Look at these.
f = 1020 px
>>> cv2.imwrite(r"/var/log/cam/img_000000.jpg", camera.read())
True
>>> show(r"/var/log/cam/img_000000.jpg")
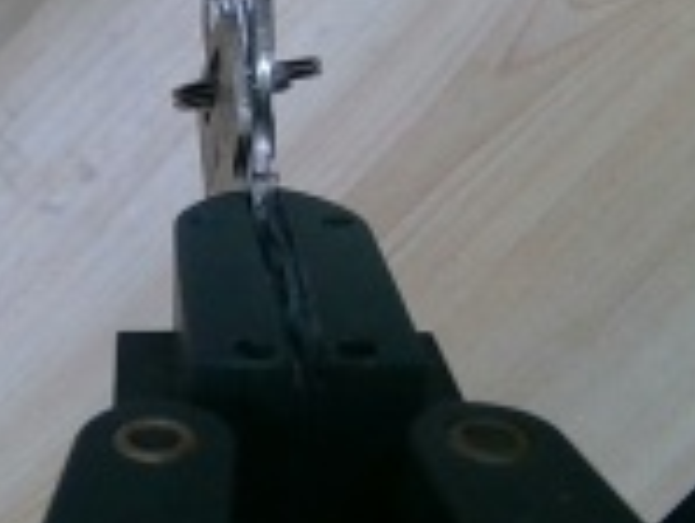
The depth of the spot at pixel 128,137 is thirty-one centimetres.
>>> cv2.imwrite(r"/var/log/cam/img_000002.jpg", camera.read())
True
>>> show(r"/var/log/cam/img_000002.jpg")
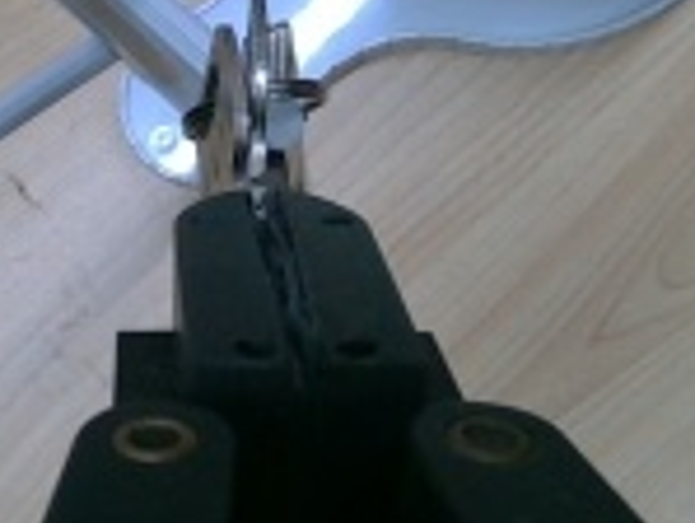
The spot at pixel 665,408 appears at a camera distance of thirty-six centimetres.
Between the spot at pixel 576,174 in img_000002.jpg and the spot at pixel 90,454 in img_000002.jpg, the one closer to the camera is the spot at pixel 90,454 in img_000002.jpg.
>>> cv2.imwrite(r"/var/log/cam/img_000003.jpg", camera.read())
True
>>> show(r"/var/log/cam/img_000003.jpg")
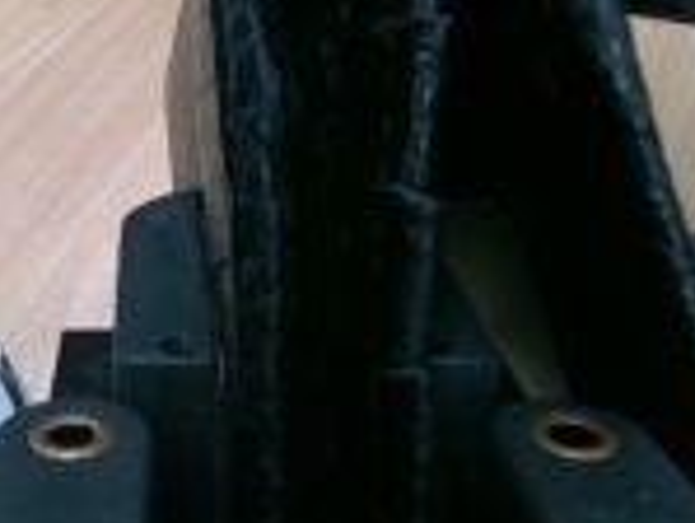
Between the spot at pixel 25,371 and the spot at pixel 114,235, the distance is seven centimetres.
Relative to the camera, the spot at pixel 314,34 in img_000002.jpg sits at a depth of thirty-four centimetres.
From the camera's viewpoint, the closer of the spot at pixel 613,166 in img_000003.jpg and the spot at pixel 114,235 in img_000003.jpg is the spot at pixel 613,166 in img_000003.jpg.
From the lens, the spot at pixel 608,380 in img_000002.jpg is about thirty-six centimetres away.
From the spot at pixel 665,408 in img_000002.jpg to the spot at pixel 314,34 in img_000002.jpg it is seventeen centimetres.
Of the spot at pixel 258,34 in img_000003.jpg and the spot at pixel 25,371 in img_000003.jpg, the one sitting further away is the spot at pixel 25,371 in img_000003.jpg.
